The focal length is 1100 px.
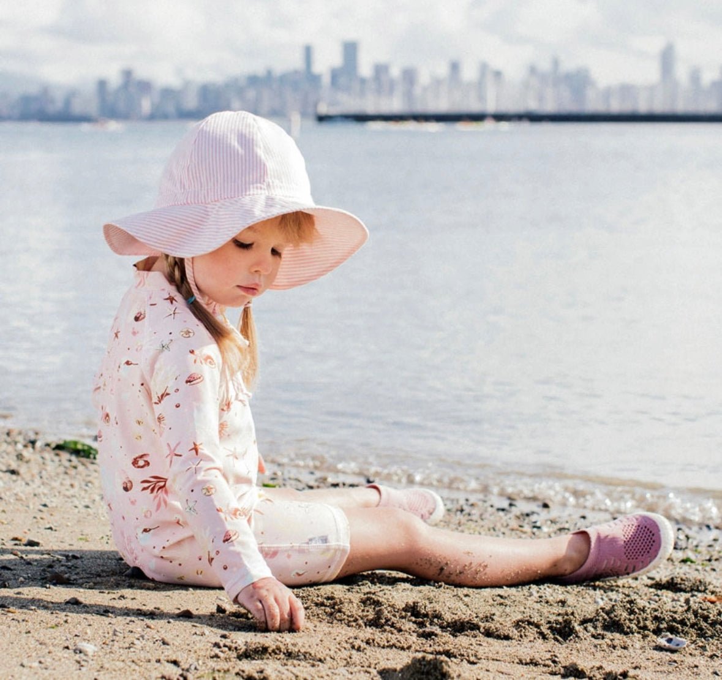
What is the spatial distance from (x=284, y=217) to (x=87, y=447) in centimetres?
319

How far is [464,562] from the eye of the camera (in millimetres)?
3436

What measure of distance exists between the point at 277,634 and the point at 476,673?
505 millimetres

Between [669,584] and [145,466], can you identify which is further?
[669,584]

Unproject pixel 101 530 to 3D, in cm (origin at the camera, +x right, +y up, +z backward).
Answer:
(-97, -72, -412)

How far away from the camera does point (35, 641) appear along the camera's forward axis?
2.60m

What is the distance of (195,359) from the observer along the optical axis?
2.90 metres

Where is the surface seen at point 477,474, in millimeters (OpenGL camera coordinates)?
(627, -720, -5867)

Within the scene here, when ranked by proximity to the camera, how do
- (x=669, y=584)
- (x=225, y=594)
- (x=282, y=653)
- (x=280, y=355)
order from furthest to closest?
(x=280, y=355) > (x=669, y=584) > (x=225, y=594) > (x=282, y=653)

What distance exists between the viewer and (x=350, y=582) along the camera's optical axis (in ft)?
11.1

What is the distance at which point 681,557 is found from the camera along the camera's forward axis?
4.54 metres

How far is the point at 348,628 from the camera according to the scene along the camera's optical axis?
293cm

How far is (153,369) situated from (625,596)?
170 centimetres

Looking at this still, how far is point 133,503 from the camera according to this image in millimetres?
3074

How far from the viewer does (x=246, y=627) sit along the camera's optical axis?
2803 millimetres

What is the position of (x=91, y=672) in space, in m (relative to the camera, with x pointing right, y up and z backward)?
(-0.60, -0.74, -2.44)

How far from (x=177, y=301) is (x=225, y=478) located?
0.50 metres

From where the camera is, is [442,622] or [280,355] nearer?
[442,622]

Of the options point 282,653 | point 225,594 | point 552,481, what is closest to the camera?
point 282,653

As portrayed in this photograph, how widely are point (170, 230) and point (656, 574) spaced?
231 cm

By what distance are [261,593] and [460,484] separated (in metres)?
3.07

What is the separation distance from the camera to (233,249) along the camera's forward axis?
9.84ft

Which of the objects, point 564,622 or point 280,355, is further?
point 280,355
